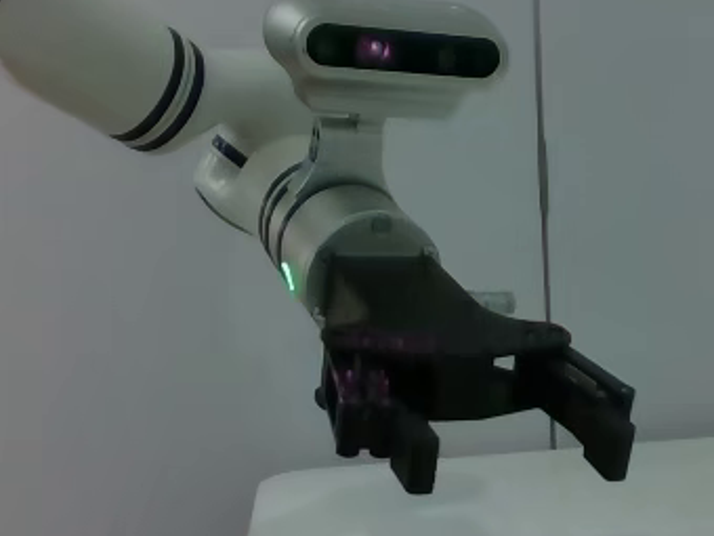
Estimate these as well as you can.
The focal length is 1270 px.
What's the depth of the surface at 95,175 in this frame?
approx. 82.0 cm
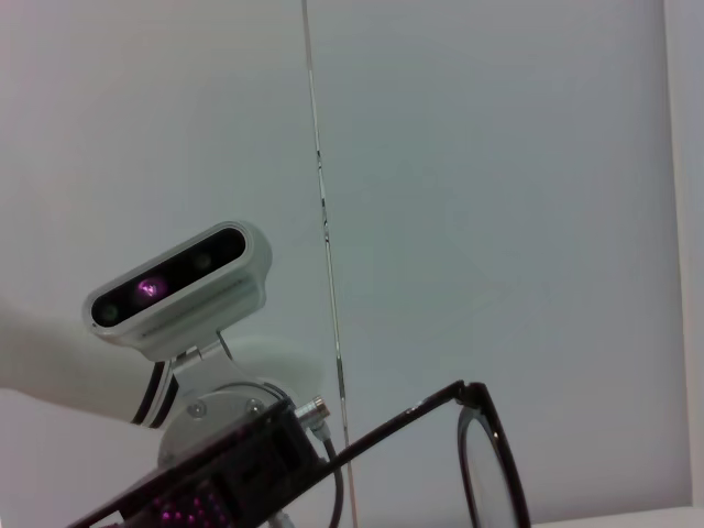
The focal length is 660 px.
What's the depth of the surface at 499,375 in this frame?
approx. 76.8 cm
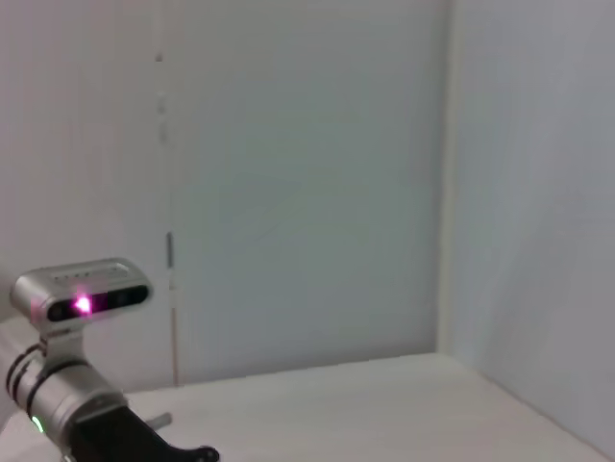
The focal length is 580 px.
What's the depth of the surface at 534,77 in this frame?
approx. 70.2 cm
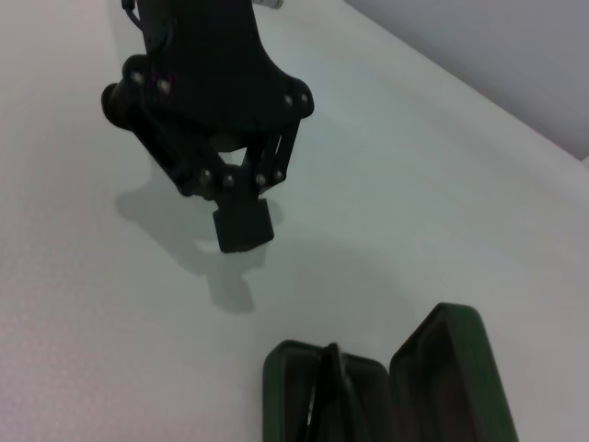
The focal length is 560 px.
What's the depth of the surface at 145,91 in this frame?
approx. 19.4 cm
